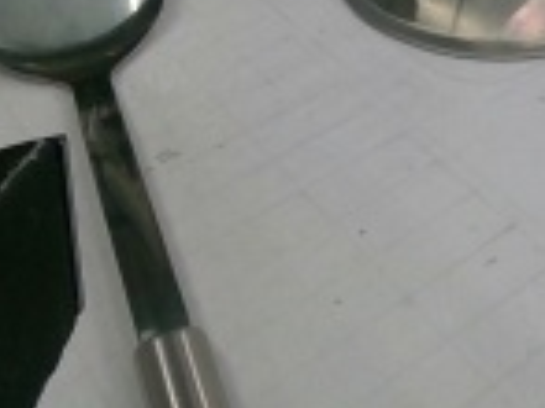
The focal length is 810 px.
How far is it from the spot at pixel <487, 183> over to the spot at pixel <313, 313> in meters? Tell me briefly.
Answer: 0.082 m
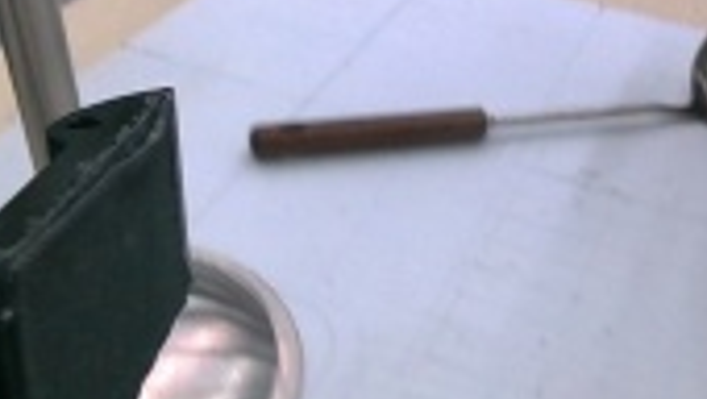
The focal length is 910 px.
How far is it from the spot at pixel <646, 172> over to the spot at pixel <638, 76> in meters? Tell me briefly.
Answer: 0.097 m
